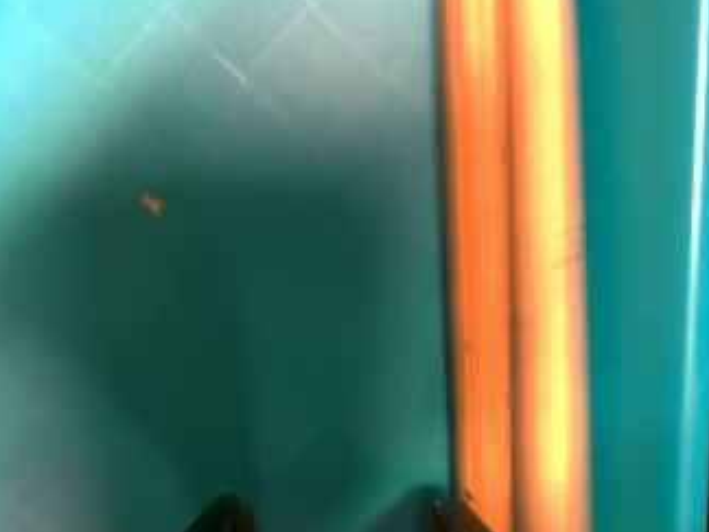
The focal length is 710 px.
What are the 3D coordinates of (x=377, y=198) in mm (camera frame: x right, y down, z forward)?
(3, -9, 94)

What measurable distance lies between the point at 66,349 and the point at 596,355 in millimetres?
68

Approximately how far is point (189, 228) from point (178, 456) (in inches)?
1.21

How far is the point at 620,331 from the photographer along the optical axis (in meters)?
0.088

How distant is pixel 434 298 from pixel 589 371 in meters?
0.022

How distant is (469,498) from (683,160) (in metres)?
0.050

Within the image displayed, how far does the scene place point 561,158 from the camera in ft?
0.278

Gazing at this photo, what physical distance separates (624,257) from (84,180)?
6.7 centimetres

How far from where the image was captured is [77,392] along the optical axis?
92mm

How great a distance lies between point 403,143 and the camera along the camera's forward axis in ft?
0.307

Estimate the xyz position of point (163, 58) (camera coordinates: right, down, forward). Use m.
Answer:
(-0.024, -0.026, 0.088)

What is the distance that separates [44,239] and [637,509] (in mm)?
83

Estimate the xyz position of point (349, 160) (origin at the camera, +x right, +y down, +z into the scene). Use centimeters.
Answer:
(-0.1, -1.4, 9.3)

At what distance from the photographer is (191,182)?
91 millimetres

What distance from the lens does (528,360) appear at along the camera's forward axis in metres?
0.088

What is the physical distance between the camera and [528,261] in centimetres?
8.6

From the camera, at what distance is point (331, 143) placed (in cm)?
9.2

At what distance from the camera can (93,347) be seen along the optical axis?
9.1cm
